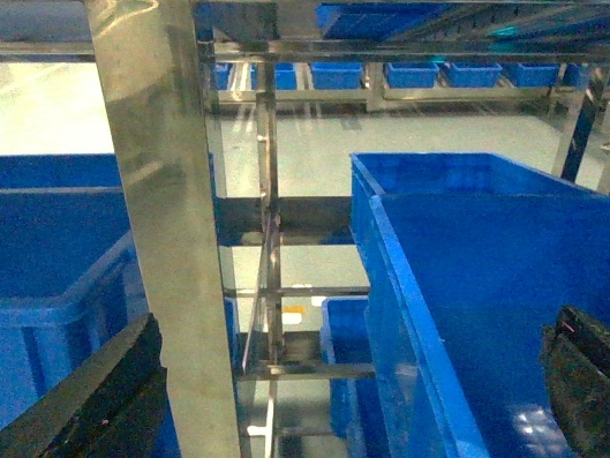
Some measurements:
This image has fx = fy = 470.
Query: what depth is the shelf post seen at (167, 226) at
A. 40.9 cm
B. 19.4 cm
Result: B
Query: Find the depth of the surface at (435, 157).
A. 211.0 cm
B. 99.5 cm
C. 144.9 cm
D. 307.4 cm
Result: B
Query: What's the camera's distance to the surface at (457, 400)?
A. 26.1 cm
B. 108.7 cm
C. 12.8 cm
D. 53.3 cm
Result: A
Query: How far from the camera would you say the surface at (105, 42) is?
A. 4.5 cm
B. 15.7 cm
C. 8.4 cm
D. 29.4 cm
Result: B
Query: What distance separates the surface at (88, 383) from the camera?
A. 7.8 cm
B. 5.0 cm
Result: A
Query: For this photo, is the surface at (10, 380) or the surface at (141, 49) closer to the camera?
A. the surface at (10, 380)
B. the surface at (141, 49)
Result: B
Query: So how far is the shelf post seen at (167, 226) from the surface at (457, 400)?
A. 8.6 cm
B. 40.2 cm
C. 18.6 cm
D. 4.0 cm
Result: C
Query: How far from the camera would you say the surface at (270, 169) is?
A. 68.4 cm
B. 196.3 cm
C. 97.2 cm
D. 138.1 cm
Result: C
